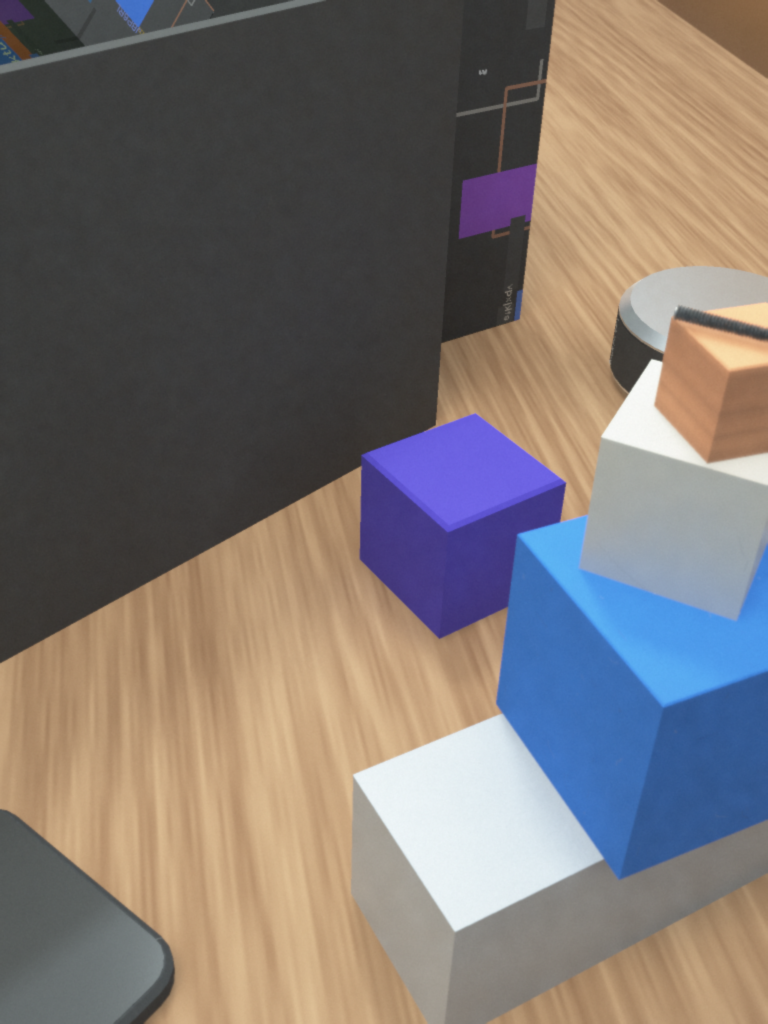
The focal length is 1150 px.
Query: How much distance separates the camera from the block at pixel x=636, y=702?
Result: approx. 220 mm
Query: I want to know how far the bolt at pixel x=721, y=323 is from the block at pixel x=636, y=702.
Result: approx. 72 mm
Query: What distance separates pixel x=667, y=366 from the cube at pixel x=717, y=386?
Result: approx. 17 mm
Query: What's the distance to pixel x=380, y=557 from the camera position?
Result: approx. 381 mm
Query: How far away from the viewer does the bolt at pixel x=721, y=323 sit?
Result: approx. 208 mm
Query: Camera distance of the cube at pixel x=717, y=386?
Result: approx. 206 mm
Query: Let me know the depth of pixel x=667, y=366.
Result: approx. 221 mm
